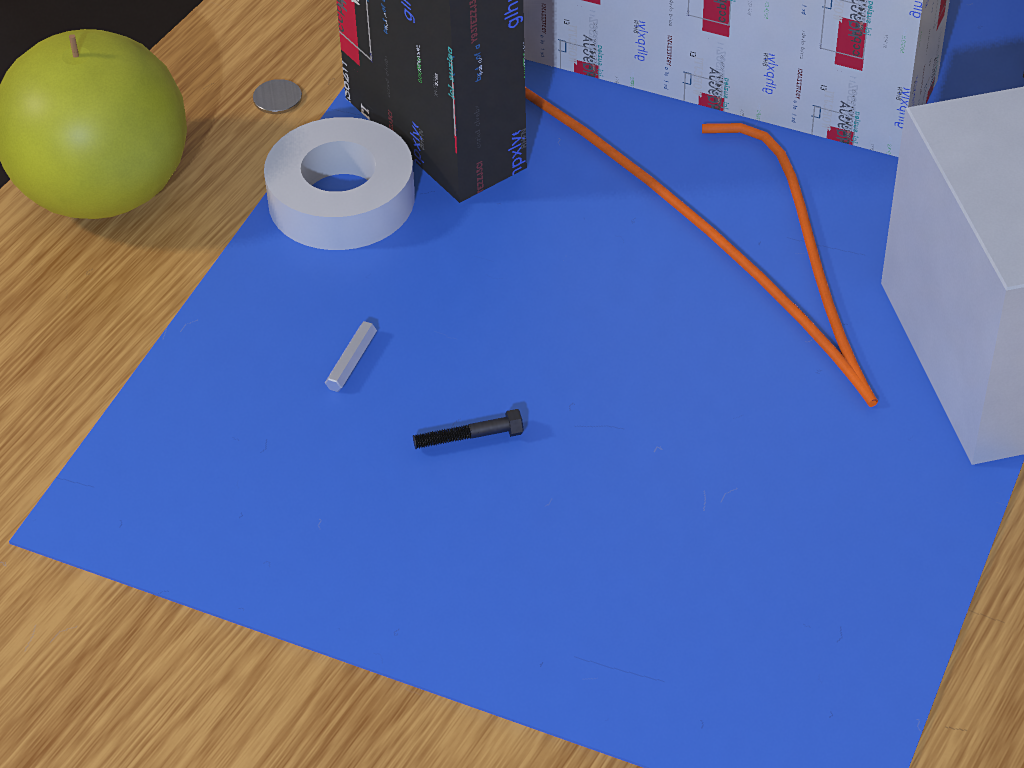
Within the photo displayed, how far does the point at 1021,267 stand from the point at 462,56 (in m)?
0.248

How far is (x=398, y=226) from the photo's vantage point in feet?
3.209

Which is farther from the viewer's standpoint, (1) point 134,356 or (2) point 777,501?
(1) point 134,356

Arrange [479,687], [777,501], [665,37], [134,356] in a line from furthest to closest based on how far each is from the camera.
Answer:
1. [665,37]
2. [134,356]
3. [777,501]
4. [479,687]

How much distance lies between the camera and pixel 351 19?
39.02 inches

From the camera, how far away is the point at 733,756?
2.615 feet

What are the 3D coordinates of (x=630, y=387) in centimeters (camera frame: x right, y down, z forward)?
(4.7, 0.1, 91.5)

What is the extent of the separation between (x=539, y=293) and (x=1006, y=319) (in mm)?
209

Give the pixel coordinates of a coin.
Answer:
(277, 96)

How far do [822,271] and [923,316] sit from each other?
0.196ft

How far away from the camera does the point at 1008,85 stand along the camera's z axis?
3.392 ft

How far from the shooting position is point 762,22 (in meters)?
0.980

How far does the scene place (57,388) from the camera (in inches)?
36.31

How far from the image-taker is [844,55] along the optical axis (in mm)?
975

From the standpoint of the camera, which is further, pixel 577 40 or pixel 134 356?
pixel 577 40

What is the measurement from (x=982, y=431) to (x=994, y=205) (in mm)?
88

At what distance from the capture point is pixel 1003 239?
0.829m

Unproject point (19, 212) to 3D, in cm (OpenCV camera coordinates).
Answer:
(-21.2, -7.4, 99.2)
